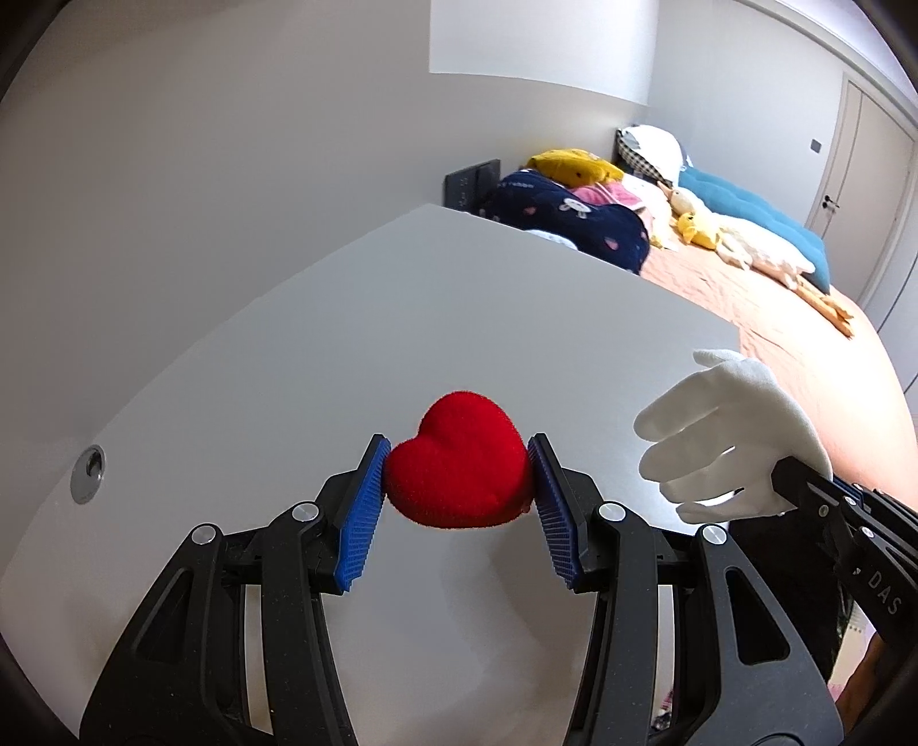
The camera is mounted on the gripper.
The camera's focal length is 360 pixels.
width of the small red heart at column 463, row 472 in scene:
44 millimetres
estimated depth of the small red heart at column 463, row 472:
99 millimetres
